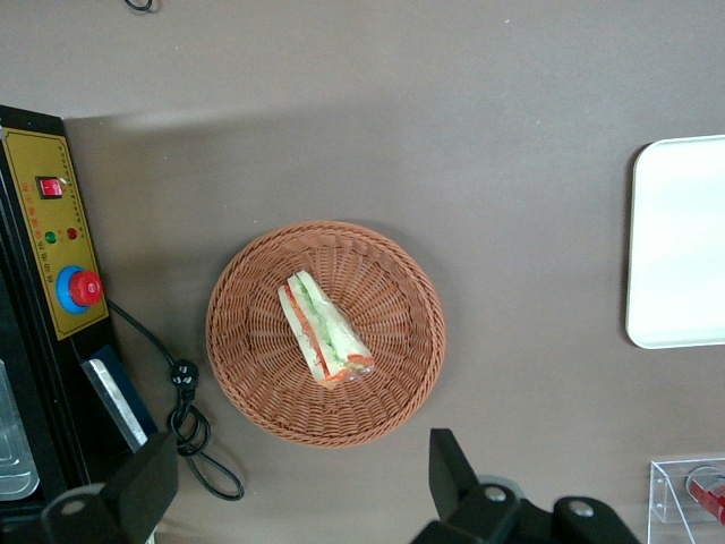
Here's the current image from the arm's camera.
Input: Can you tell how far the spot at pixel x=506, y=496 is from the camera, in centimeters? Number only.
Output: 10.7
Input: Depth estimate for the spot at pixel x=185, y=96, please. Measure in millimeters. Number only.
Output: 539
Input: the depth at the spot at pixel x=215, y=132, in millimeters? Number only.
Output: 547
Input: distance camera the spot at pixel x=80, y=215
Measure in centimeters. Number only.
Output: 55.1
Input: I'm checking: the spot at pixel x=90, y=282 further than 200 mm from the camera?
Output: yes
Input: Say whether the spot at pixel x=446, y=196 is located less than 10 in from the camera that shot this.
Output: no
